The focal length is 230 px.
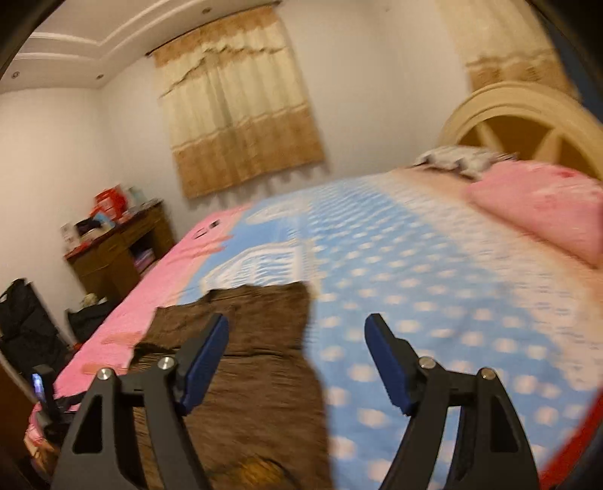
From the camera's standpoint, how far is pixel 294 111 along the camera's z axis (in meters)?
1.78

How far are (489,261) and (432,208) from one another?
34.6 centimetres

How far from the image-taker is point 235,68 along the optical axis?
1.55 meters

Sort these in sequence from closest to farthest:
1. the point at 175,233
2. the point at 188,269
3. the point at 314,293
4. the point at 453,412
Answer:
the point at 453,412 → the point at 314,293 → the point at 188,269 → the point at 175,233

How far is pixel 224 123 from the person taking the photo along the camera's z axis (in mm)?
1804

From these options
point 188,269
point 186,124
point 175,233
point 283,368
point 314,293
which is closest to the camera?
point 283,368

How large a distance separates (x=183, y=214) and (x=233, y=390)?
2333 mm

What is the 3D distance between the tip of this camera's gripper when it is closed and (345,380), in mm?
199

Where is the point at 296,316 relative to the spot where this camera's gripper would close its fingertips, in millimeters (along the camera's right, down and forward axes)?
(2, 67, 276)

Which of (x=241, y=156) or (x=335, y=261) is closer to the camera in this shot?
(x=335, y=261)

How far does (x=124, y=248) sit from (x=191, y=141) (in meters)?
1.17

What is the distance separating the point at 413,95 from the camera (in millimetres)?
1423

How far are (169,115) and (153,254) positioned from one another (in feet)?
4.64

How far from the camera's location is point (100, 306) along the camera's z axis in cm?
133.5

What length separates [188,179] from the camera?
2.04 metres

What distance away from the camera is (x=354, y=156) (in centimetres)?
197.8

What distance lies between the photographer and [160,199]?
7.081ft

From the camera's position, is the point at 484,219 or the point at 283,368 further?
the point at 484,219

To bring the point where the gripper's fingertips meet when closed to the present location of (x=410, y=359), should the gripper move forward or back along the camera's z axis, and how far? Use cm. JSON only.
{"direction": "back", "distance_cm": 5.5}

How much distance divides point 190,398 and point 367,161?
227.9 cm

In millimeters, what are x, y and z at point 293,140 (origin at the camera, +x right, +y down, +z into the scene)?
(-13, -1067, 1903)

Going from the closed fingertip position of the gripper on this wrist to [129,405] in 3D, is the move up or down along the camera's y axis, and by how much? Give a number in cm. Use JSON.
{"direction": "down", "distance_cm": 2.1}

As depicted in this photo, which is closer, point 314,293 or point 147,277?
point 314,293

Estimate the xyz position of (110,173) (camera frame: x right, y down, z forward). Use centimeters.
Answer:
(-207.2, -95.3, 185.2)

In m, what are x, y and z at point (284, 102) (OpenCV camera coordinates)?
(-0.091, -1.401, 1.736)

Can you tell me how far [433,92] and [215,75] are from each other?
1.89 meters

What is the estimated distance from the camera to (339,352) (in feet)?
1.03
